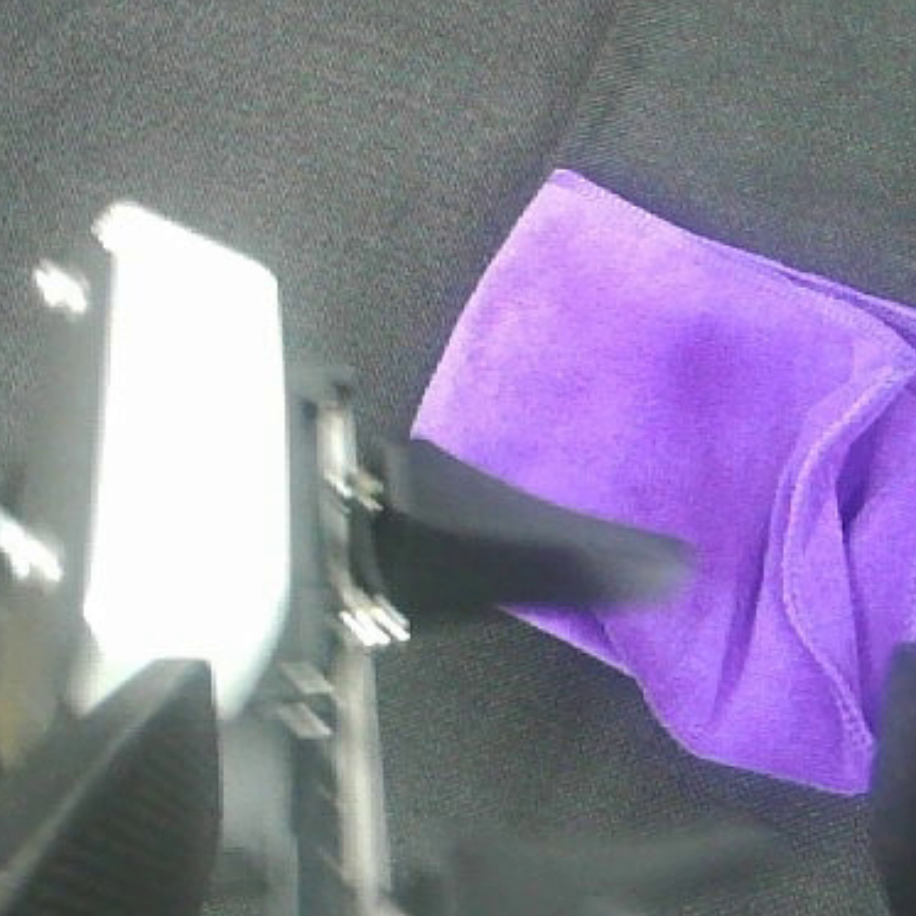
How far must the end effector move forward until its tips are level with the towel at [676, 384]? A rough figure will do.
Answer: ~25 cm
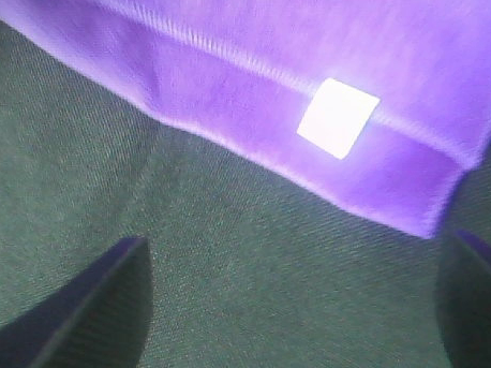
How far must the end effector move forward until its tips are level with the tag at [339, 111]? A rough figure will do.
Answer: ~14 cm
